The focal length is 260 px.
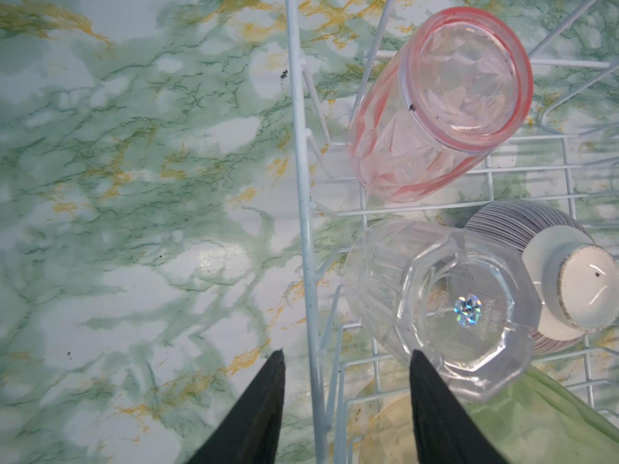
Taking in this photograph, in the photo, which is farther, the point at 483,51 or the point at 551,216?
the point at 551,216

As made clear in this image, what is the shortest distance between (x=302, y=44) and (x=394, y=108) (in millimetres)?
143

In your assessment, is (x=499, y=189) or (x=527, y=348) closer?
(x=527, y=348)

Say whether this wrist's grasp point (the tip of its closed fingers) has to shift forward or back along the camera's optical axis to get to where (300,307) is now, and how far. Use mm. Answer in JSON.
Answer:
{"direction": "forward", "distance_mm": 119}

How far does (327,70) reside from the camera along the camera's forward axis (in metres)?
0.214

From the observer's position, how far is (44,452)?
0.688ft

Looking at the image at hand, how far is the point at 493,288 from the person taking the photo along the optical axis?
10.4 cm

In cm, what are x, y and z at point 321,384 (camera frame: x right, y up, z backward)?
(0.5, -5.2, -9.9)

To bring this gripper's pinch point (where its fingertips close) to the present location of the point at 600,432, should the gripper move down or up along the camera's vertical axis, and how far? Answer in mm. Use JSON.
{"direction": "down", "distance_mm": 64}

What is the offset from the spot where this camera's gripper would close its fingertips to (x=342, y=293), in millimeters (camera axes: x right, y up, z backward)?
(16, -2, -118)

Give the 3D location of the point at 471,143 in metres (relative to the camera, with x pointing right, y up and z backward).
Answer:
(0.072, 0.037, -0.105)

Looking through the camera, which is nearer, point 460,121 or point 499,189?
point 460,121

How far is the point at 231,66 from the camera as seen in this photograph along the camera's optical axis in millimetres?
212

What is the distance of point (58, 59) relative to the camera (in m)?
0.207

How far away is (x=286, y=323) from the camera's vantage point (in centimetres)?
21.5

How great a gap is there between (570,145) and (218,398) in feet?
1.262

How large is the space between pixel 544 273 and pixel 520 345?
0.072 meters

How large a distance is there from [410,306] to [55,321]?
238 mm

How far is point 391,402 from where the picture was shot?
8.57 inches

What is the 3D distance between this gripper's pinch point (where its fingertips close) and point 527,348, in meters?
0.080

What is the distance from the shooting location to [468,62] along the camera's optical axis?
10.2 centimetres

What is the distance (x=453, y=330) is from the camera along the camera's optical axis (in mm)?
106

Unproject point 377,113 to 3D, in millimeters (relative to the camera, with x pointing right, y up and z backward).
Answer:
(36, 59, -131)

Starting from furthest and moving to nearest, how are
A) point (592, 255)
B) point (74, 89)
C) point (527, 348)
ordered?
point (74, 89), point (592, 255), point (527, 348)

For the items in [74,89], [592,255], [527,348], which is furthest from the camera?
[74,89]

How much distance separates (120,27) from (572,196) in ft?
1.373

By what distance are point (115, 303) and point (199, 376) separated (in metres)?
0.077
